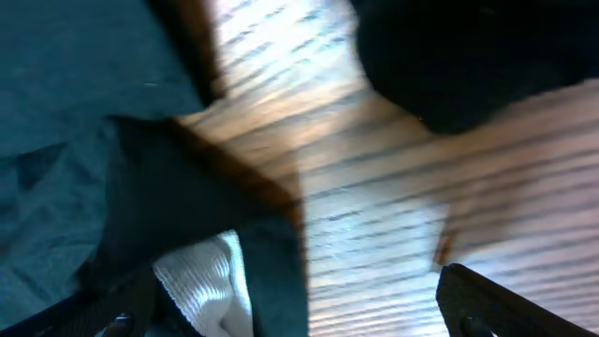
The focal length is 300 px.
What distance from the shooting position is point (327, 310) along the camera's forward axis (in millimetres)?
122

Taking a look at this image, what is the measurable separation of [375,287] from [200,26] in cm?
10.2

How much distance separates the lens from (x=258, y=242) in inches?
4.24

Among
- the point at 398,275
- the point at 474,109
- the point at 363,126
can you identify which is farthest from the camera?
the point at 398,275

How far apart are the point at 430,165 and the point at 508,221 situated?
3.0 cm

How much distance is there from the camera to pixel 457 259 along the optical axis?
97mm

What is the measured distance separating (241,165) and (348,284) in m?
0.059

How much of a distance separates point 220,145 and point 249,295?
6.4cm

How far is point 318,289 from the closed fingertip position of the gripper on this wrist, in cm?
2.7

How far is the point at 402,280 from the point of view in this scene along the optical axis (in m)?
0.106

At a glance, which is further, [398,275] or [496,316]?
[398,275]

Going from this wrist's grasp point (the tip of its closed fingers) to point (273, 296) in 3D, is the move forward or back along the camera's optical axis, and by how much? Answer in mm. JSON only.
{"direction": "forward", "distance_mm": 24}

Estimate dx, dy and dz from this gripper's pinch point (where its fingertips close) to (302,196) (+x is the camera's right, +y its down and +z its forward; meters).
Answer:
(0.002, -0.026, 0.003)

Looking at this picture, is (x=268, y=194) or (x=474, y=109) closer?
(x=474, y=109)

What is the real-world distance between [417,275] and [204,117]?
3.45 inches

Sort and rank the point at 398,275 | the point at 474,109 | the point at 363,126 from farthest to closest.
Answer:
the point at 398,275, the point at 363,126, the point at 474,109

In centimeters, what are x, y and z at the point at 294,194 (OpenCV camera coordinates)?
(-0.1, 0.9, 9.8)

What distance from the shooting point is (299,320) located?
125mm

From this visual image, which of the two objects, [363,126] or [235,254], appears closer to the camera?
[363,126]

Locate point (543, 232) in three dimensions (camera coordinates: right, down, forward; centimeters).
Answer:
(7.1, 1.9, 8.7)

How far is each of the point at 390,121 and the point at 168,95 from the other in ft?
0.195

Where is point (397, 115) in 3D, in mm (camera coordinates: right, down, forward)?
(26, -13, 79)

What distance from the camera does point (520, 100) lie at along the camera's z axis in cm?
7.1

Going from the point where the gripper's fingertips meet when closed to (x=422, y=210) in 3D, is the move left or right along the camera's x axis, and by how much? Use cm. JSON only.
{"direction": "right", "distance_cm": 3.8}

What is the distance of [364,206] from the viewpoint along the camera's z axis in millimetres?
95

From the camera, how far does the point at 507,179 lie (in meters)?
0.081

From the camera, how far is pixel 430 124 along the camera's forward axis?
6.1 centimetres
